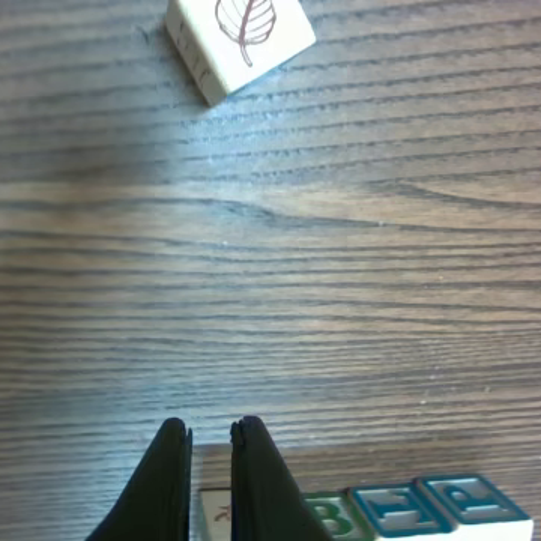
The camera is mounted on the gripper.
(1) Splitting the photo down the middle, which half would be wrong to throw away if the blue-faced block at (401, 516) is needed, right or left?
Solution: Right
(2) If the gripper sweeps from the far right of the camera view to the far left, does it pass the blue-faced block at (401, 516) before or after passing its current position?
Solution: Before
